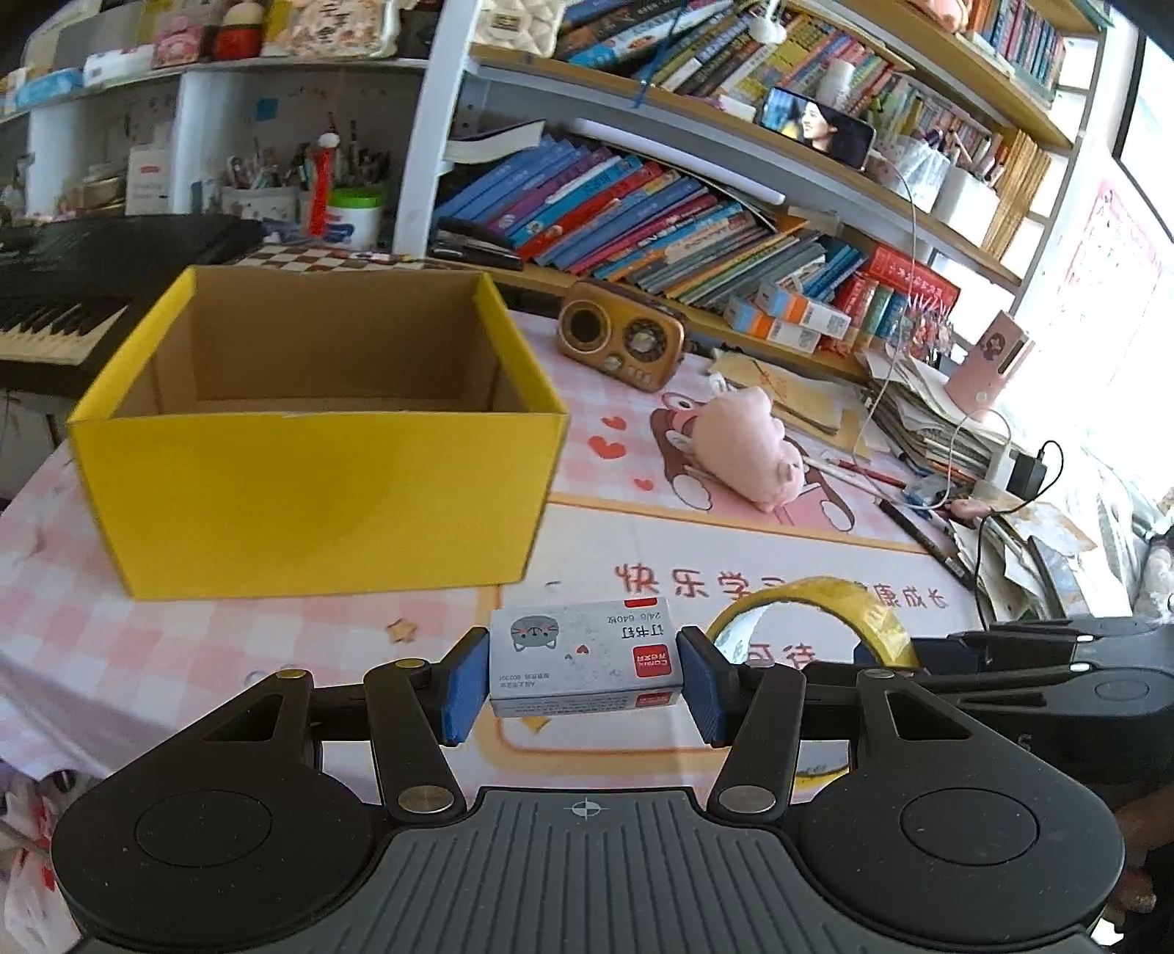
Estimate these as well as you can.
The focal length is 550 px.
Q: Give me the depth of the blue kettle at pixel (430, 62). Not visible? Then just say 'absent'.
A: absent
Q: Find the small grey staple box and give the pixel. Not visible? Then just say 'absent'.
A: (583, 657)
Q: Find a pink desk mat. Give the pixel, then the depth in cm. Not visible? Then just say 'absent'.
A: (734, 543), 41.5 cm
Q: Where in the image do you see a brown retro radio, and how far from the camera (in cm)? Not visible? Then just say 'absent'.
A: (624, 334), 55.0 cm
